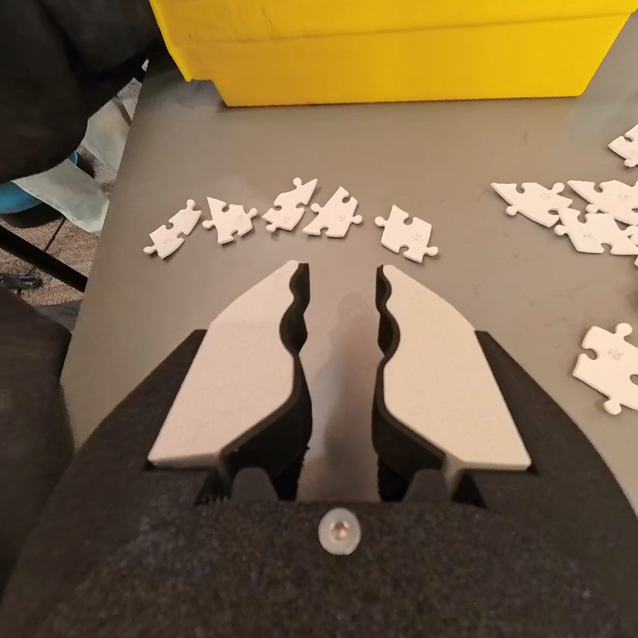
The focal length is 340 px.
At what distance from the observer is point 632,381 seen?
0.457 feet

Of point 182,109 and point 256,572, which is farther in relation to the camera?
point 182,109

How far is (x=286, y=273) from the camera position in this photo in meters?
0.117

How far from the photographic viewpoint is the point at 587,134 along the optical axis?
0.635 feet

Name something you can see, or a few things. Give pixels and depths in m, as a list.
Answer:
- grey tabletop [487, 153]: 0.204 m

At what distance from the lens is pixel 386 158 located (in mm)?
220

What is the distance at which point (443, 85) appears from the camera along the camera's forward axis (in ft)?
0.718

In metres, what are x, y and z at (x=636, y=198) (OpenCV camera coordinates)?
(0.174, -0.066, 0.168)

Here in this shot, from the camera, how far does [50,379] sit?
0.674ft

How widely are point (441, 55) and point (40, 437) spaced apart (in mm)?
312

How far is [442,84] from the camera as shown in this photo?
21.8 centimetres

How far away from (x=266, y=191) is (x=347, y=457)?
0.569 feet

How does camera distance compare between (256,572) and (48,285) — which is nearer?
(256,572)

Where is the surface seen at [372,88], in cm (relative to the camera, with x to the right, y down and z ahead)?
(4.0, -16.8, 23.2)

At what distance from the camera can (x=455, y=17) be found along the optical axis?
17.7 centimetres

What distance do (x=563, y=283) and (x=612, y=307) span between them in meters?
0.023

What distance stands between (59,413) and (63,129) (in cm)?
20.6

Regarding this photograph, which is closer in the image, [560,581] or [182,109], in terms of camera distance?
[560,581]
